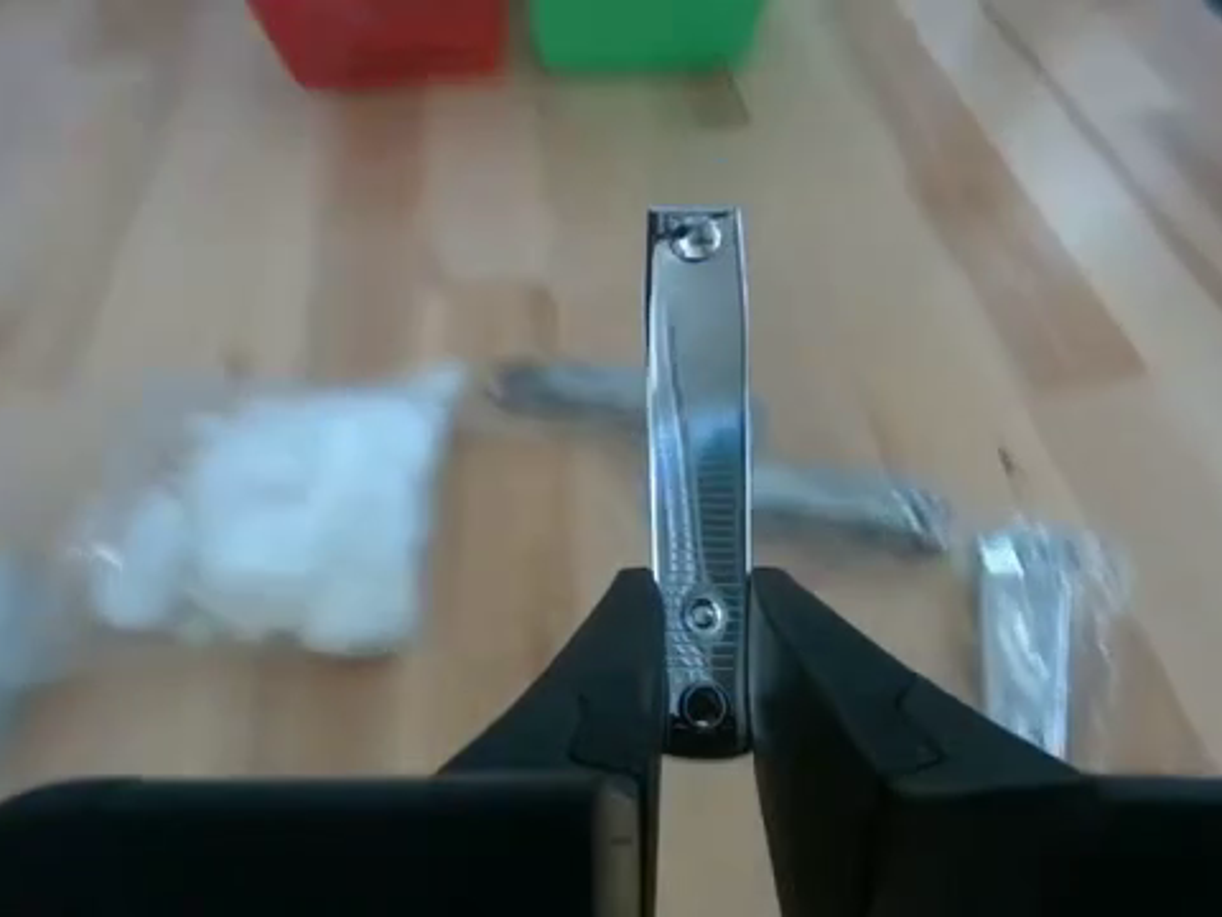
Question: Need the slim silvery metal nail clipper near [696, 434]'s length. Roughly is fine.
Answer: Approx. 0.08m.

